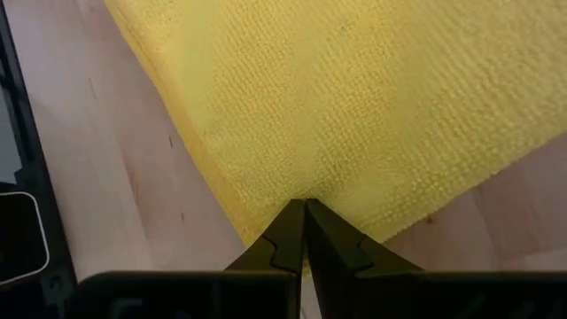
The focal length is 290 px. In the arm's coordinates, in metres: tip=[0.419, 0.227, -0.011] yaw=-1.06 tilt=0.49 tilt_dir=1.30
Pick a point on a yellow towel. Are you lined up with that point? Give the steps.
Yellow towel: pixel (357, 103)
Spot straight below the gripper: (309, 209)
Error right in the image: about 0.018 m
Error up in the image: about 0.039 m
Image right, in the arm's axes = (cos(yaw), sin(yaw)) = (cos(-1.06), sin(-1.06)) = (0.489, -0.872)
Image up, in the arm's axes = (-sin(yaw), cos(yaw)) = (0.872, 0.489)
Move = error right * image right + error up * image up = 0.018 * (0.489, -0.872) + 0.039 * (0.872, 0.489) = (0.043, 0.003) m
Target = tip + move = (0.419, 0.227) + (0.043, 0.003) = (0.462, 0.230) m
Distance to move = sqrt(0.043^2 + 0.003^2) = 0.043 m
Lined up (within 0.02 m)? 0.043 >= 0.02, so no
